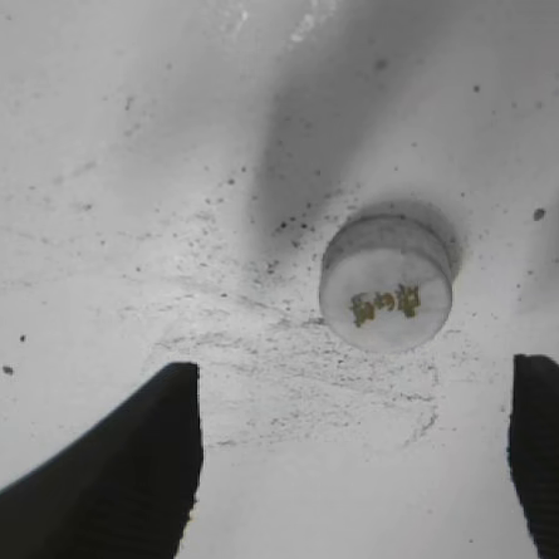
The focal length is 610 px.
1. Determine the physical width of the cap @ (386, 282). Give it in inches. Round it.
1 in
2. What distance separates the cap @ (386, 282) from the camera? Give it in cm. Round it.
13 cm
